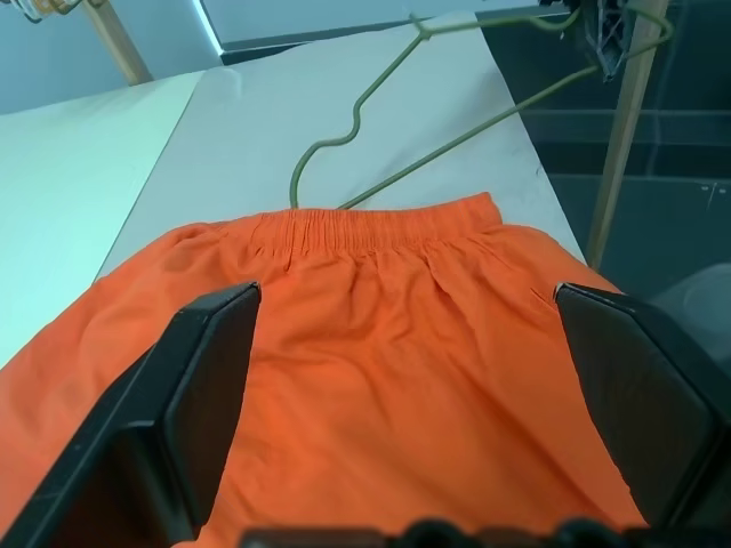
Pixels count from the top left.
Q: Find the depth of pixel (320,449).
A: It's roughly 0.222 meters from the lens.
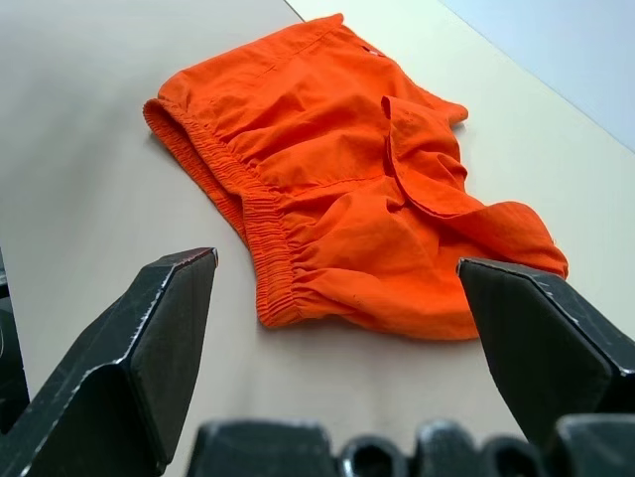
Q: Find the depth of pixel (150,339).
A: It's roughly 0.061 meters from the lens.
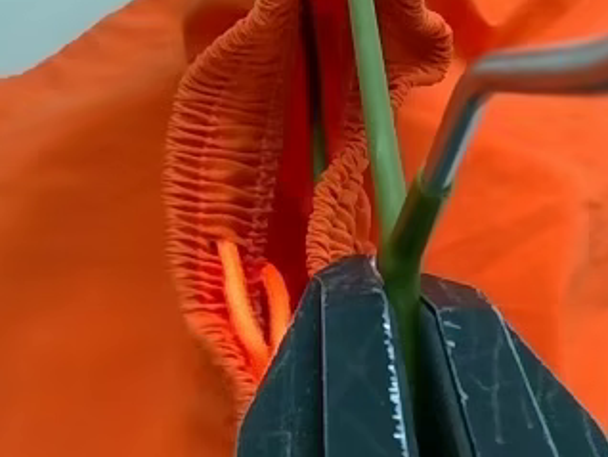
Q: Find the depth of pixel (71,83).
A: It's roughly 0.248 meters from the lens.
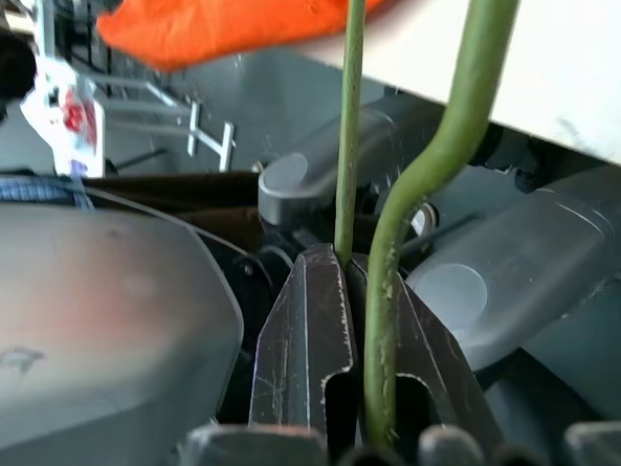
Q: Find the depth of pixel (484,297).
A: It's roughly 0.286 meters from the lens.
